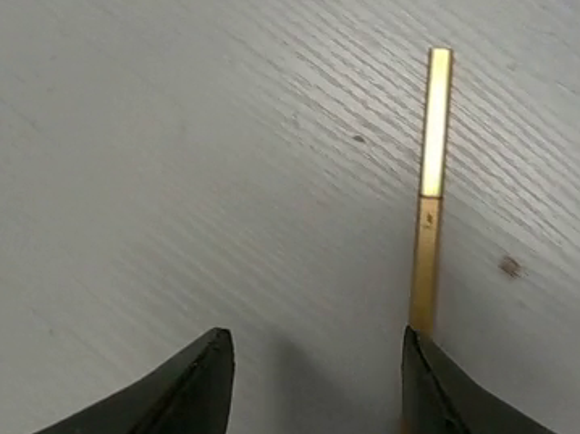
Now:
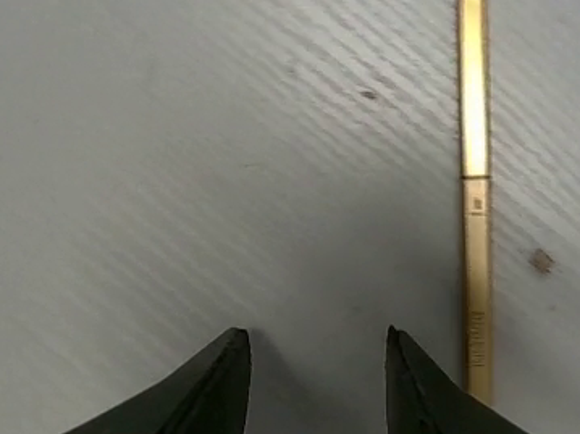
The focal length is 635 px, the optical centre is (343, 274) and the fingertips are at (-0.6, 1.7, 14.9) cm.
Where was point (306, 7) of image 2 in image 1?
[304, 72]
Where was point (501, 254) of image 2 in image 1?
[474, 261]
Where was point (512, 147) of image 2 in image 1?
[478, 173]
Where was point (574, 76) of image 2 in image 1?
[526, 112]
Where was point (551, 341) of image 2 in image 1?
[522, 333]
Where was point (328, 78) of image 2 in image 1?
[324, 127]
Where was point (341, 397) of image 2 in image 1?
[342, 390]
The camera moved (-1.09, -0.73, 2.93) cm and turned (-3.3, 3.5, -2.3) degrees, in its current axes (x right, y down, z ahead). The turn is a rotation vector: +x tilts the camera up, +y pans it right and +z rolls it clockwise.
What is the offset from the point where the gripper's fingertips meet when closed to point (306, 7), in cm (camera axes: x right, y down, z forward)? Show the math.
Match in image 1: (304, 72)
Lens distortion: small
With the camera's turn undone = (304, 72) rotated by (3.3, -3.5, 2.3) degrees = (273, 27)
Parallax in x = 273 - 306 = -33 px
Pixels from centre = 273 - 343 = -70 px
Depth = (focal length * move right - pixels from centre * move ahead) / parallax = (635 * (-1.09) - (-70) * 2.93) / (-33) = (-692.15 - (-205.1)) / (-33) = -487.05 / (-33) = 14.8 cm
Right of the camera = (x - centre x) * depth / focal length = (306 - 343) * 14.8 / 635 = -0.9 cm
Down from the camera = (y - centre y) * depth / focal length = (7 - 274) * 14.8 / 635 = -6.2 cm
From the fingertips = (right, down, depth) - fingertips = (-0.9, -6.2, 14.8) - (-0.6, 1.7, 14.9) = (-0.3, -7.9, -0.1) cm
Would closing now pinch that exact spot? no
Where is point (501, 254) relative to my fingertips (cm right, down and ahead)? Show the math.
Match in image 1: (474, 261)
Lens distortion: small
With the camera's turn undone = (474, 261) rotated by (3.3, -3.5, 2.3) degrees = (435, 229)
Parallax in x = 435 - 501 = -66 px
Pixels from centre = 435 - 343 = 92 px
Depth = (focal length * move right - pixels from centre * move ahead) / parallax = (635 * (-1.09) - 92 * 2.93) / (-66) = (-692.15 - 269.56) / (-66) = -961.71 / (-66) = 14.6 cm
Right of the camera = (x - centre x) * depth / focal length = (501 - 343) * 14.6 / 635 = 3.6 cm
Down from the camera = (y - centre y) * depth / focal length = (254 - 274) * 14.6 / 635 = -0.5 cm
From the fingertips = (right, down, depth) - fingertips = (3.6, -0.5, 14.6) - (-0.6, 1.7, 14.9) = (4.2, -2.2, -0.3) cm
Would closing now pinch that exact spot? maybe
